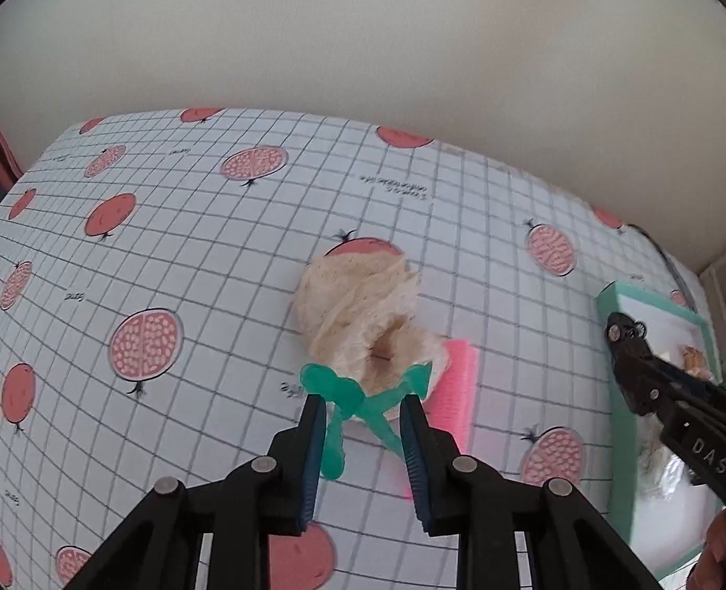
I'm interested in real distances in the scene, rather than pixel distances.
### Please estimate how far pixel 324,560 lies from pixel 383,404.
12.0 centimeters

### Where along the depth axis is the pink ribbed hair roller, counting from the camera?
18.3 centimeters

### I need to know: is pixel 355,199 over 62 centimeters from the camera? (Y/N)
N

